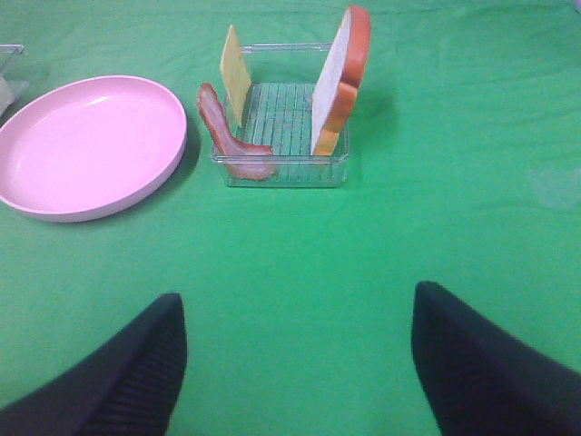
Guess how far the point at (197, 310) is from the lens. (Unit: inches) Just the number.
15.0

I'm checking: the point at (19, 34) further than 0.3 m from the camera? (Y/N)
Y

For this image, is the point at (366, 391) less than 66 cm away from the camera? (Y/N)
Y

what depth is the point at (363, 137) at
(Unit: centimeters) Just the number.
50.0

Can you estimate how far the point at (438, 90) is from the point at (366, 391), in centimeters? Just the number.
36.5

